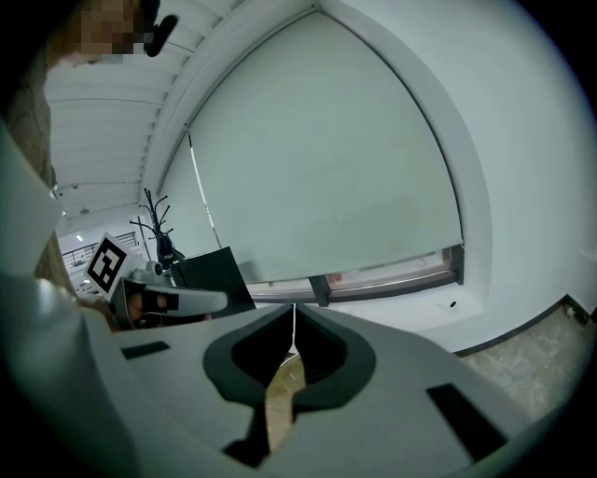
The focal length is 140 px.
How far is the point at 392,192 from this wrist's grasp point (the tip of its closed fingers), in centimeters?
69.5

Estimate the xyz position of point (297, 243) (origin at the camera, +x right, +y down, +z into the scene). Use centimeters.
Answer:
(-0.4, 3.8, 87.6)

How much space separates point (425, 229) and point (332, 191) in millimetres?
498

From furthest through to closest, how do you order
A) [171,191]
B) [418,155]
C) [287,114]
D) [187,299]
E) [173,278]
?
[171,191], [287,114], [173,278], [418,155], [187,299]

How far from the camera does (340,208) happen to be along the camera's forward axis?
27.74 inches

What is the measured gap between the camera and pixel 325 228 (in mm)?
768

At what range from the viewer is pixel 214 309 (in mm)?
143

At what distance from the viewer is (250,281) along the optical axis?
1.204 meters

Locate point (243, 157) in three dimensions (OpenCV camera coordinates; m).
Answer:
(-0.389, -0.577, 0.904)

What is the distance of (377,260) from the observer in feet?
2.213

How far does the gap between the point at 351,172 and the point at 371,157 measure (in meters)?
0.123

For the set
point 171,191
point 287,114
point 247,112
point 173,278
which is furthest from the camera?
point 171,191

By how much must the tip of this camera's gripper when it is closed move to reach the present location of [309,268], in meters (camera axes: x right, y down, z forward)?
(0.080, 0.146, 0.773)

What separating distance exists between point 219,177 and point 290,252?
2.910ft

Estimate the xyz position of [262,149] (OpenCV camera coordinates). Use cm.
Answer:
(-23.0, -56.9, 82.1)

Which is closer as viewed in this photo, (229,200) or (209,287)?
(209,287)

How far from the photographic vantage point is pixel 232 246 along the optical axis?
1.196m

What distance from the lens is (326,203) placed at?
732mm

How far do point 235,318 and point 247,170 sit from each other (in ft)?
3.409

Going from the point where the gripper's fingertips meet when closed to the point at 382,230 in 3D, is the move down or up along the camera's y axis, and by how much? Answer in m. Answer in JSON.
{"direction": "up", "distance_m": 0.087}

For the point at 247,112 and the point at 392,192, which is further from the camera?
the point at 247,112

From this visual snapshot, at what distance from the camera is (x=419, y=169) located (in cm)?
48.6

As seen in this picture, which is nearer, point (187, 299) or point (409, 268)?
point (187, 299)

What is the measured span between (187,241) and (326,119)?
6.856ft

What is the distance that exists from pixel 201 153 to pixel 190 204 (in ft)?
1.994

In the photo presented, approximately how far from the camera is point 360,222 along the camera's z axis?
2.209 feet

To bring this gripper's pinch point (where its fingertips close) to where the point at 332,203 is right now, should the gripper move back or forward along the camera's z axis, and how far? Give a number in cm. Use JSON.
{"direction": "forward", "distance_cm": 60.9}
